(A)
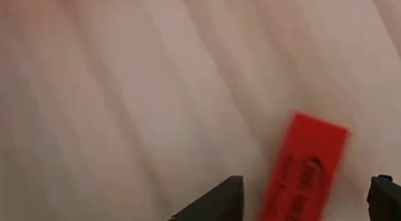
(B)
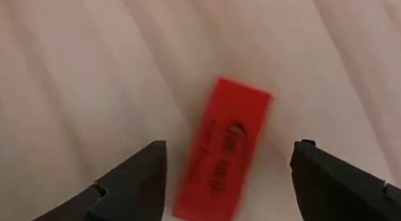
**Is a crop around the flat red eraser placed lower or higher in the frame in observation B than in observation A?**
higher

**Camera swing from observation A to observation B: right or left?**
right

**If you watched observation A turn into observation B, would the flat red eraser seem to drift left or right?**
left

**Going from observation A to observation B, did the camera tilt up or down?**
down

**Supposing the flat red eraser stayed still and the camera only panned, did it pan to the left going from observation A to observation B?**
no

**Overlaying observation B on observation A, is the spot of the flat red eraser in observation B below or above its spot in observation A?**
above

